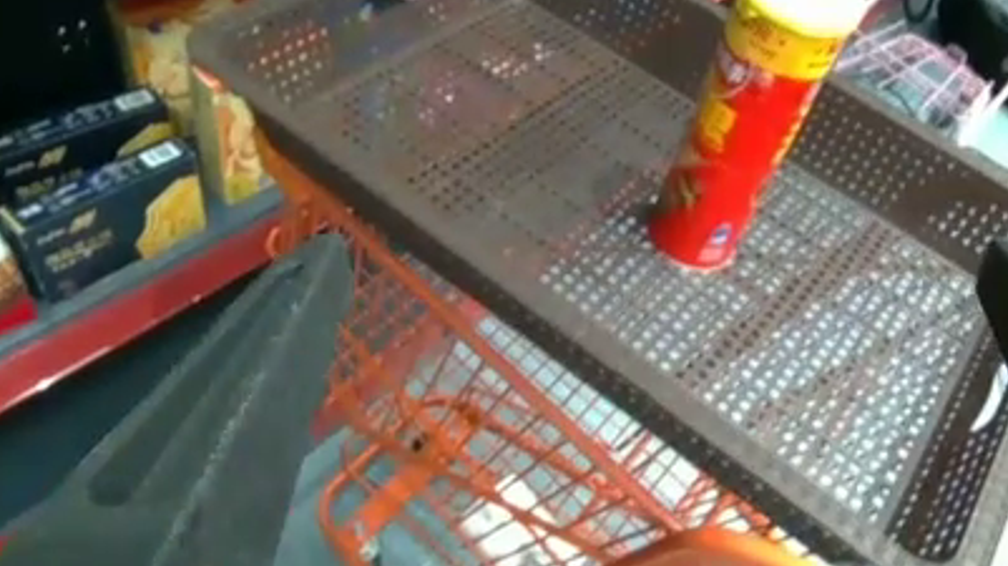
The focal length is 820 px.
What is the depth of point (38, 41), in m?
0.754
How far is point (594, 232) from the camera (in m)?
0.569
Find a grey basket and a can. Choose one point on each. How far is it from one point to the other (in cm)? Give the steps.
Grey basket: at (468, 71), depth: about 64.0 cm
Can: at (798, 6), depth: about 42.4 cm
Difference across the image: about 20.8 cm
Depth difference = 64.0 - 42.4 = 21.6 cm
Distance = sqrt(difference across the image^2 + depth difference^2) = sqrt(20.8^2 + 21.6^2) = 30.0 cm
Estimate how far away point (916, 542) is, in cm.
43.4
